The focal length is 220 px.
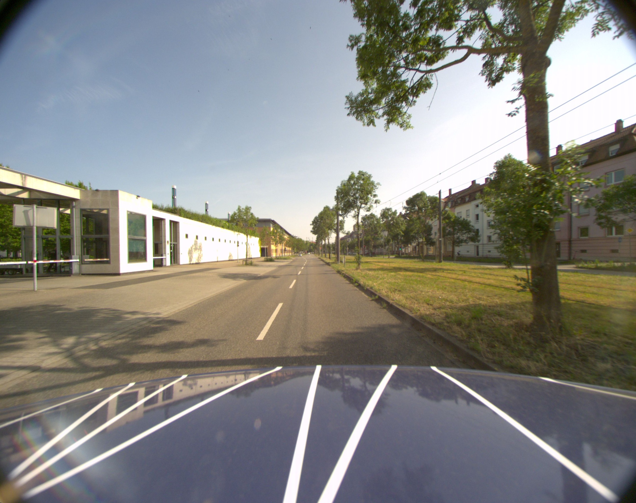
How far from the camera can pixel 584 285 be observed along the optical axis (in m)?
8.94

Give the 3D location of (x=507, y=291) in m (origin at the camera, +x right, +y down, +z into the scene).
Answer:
(6.60, 1.30, 7.82)

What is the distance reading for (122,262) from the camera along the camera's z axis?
48.1 ft

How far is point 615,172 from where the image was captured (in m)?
26.0

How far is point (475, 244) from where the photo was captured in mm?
47460

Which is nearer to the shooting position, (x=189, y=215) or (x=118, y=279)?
(x=118, y=279)

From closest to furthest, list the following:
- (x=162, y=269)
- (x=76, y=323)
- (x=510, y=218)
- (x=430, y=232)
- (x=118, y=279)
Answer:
(x=510, y=218) → (x=76, y=323) → (x=118, y=279) → (x=162, y=269) → (x=430, y=232)

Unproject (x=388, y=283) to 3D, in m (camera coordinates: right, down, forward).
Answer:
(3.15, 1.33, 10.25)

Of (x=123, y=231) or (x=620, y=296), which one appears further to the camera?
(x=123, y=231)

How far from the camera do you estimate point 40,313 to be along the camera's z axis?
6.32 meters

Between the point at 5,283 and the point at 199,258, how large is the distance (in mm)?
17347

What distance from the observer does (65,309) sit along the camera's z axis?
688 centimetres

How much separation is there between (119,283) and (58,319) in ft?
24.0

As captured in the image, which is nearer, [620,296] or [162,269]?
[620,296]

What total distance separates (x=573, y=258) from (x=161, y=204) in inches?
2063

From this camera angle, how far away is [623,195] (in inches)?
667

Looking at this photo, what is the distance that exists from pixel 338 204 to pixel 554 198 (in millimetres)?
14567

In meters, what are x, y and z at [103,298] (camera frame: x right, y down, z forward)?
(-8.09, 1.67, 8.39)

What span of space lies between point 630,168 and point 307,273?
123 feet

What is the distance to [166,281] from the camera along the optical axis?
43.6 feet

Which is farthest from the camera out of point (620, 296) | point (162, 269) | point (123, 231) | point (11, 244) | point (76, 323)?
point (11, 244)

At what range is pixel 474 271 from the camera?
1517 centimetres

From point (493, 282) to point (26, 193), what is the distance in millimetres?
27077
